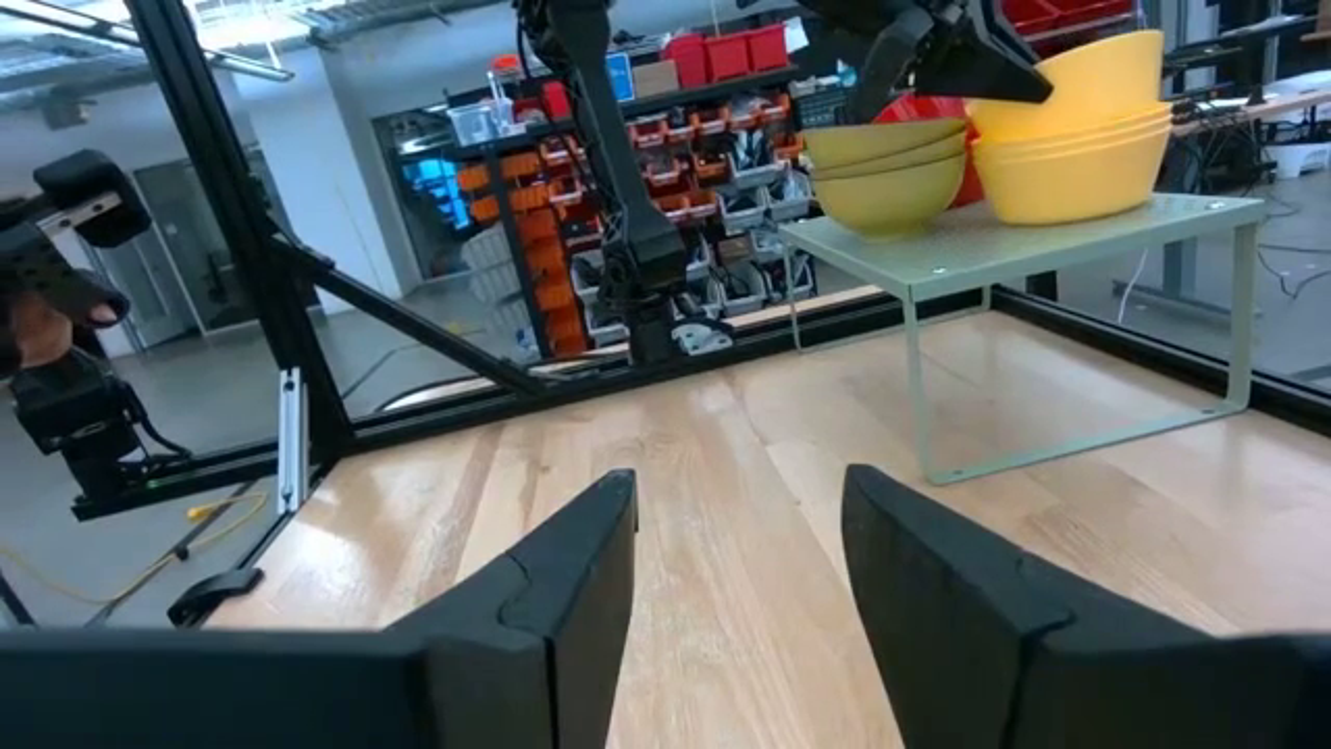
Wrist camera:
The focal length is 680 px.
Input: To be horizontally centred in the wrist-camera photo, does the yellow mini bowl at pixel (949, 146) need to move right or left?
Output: left
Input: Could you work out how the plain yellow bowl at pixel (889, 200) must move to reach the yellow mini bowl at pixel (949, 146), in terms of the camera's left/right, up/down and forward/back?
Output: right: 1.4in, up: 1.3in, back: 0.6in
